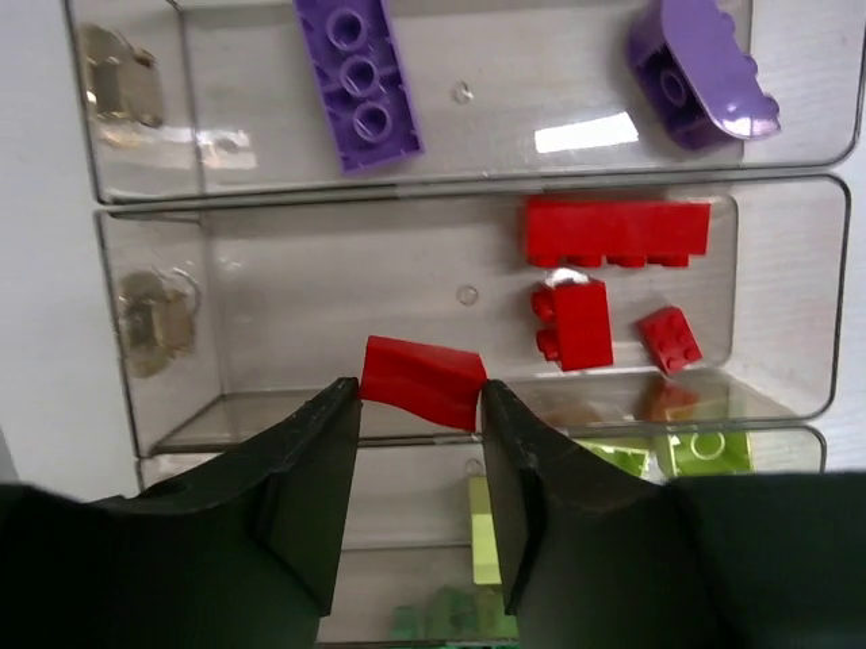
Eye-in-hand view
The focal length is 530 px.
Question: Suppose a light puff of air blows the tiny red brick @ <669, 338> slightly toward the camera's left. Do the tiny red brick @ <669, 338> and the purple brick @ <347, 33> end up further apart or closer together?
Answer: Closer together.

Question: Poking the purple brick @ <347, 33> so it drifts toward the tiny red brick @ <669, 338>: left or right side, as the camera sees it?
Answer: Left.

